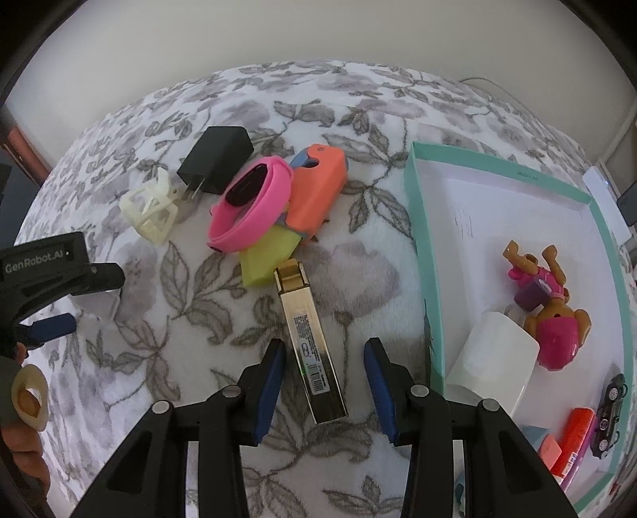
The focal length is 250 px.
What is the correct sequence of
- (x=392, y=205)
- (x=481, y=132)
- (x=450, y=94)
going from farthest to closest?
(x=450, y=94)
(x=481, y=132)
(x=392, y=205)

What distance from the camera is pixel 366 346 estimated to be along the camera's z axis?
0.381 feet

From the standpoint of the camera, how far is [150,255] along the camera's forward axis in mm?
152

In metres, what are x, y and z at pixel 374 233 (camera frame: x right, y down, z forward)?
(0.031, -0.029, 0.147)

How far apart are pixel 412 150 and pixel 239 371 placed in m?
0.167

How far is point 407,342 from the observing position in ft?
0.403

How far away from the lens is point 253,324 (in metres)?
0.131

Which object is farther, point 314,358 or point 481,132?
point 481,132

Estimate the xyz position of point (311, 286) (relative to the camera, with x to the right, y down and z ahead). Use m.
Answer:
(-0.006, 0.003, 0.137)

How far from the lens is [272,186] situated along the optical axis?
117 millimetres

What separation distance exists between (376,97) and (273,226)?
0.202m

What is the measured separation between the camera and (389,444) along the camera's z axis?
104 millimetres

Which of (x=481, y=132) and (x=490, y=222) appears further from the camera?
(x=481, y=132)

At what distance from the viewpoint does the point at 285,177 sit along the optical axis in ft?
0.407

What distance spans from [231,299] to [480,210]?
180 mm

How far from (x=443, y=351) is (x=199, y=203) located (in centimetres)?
18.7

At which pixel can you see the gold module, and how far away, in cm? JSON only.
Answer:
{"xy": [310, 346], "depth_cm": 10.7}

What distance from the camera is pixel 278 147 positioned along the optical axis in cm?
18.1
